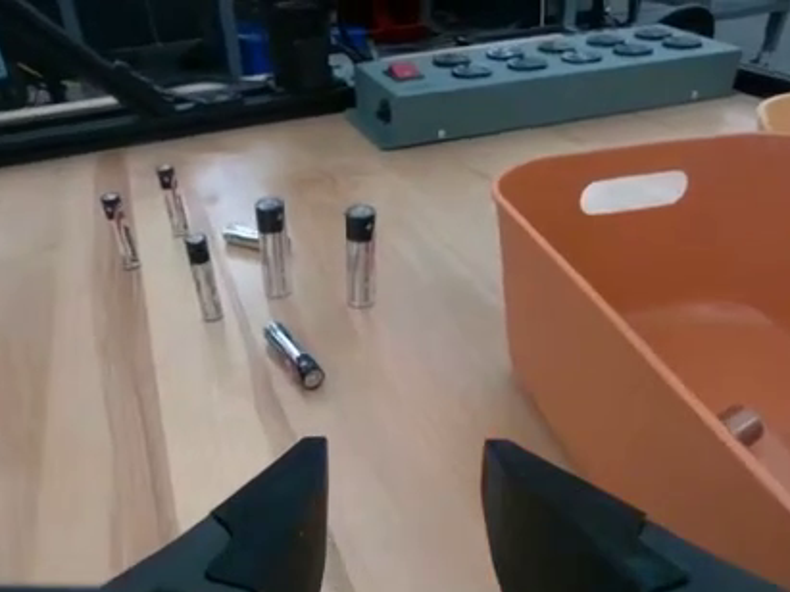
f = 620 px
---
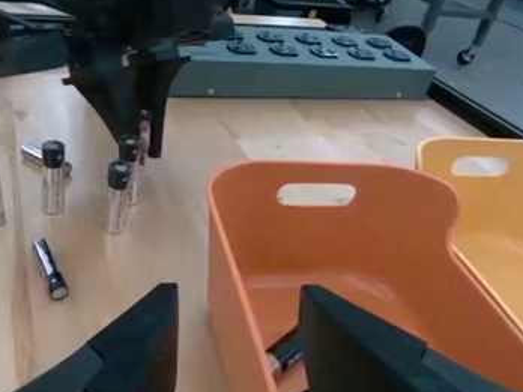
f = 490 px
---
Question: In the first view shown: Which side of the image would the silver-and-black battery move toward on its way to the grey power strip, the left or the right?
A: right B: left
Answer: A

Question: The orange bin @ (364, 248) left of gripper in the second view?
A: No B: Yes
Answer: A

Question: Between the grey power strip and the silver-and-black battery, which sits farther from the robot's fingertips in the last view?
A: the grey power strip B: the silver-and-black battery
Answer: A

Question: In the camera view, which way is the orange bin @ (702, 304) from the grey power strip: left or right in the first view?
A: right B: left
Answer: A

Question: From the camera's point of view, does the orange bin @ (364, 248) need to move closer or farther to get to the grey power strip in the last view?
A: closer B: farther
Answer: B

